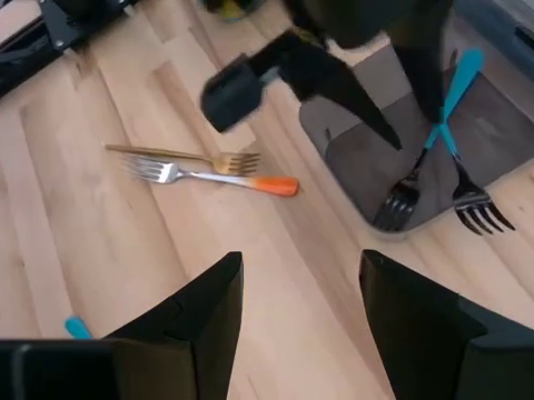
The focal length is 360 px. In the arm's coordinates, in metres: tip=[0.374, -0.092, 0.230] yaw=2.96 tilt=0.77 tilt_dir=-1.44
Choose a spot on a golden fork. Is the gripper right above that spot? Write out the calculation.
Golden fork: at (231, 162)
Going straight down, the gripper lands at: (359, 312)
Offset right in the picture ≈ -0.124 m
Offset up in the picture ≈ 0.158 m
Picture right, in the arm's axes = (cos(yaw), sin(yaw)) = (cos(2.96), sin(2.96)) = (-0.984, 0.181)
Picture up, in the arm's axes = (-sin(yaw), cos(yaw)) = (-0.181, -0.984)
Move = offset right · picture right + offset up · picture up = -0.124 · (-0.984, 0.181) + 0.158 · (-0.181, -0.984) = (0.093, -0.178) m
Goal = tip + move = (0.374, -0.092) + (0.093, -0.178) = (0.467, -0.270) m
Length of the move = √(0.093² + (-0.178)²) = 0.201 m
Lined up (within 0.02 m)? 0.201 ≥ 0.02, so no
